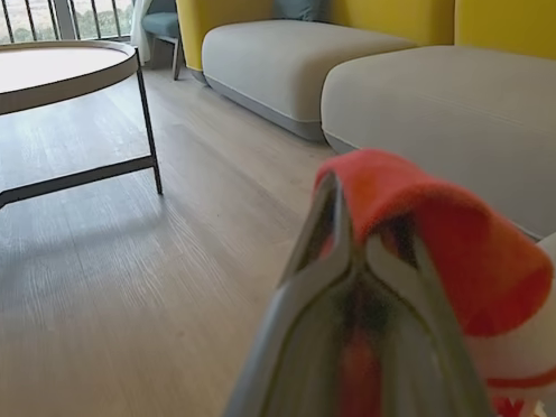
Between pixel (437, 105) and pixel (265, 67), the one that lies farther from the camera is pixel (265, 67).
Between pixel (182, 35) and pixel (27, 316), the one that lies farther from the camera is pixel (182, 35).
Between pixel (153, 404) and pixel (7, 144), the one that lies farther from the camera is pixel (7, 144).
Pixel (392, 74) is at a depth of 1.48 m.
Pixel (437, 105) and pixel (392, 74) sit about 0.27 m from each other.
